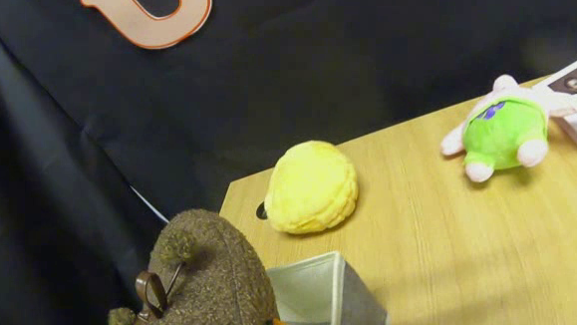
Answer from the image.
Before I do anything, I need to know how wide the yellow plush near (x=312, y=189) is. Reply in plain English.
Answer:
5.4 inches
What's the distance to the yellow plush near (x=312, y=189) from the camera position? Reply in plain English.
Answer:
Its depth is about 18.7 inches.
